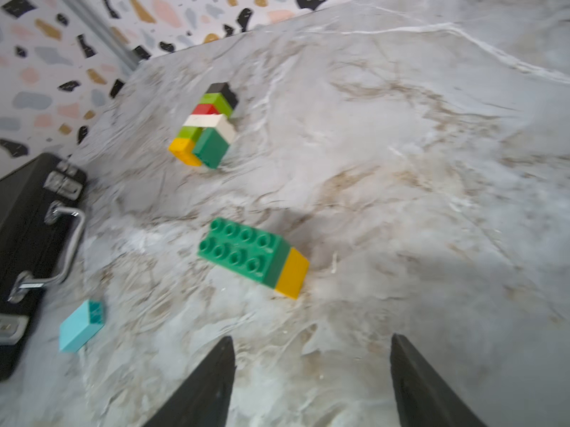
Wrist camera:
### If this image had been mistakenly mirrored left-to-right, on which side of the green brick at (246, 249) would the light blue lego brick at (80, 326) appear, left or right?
right

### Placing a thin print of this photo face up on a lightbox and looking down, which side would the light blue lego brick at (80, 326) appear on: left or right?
left

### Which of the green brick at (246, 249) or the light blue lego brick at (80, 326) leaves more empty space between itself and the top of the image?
the light blue lego brick

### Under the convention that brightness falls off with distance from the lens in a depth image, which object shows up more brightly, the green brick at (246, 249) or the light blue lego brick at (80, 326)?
the green brick

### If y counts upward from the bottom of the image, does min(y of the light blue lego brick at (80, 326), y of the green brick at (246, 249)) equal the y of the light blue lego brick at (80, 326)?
yes

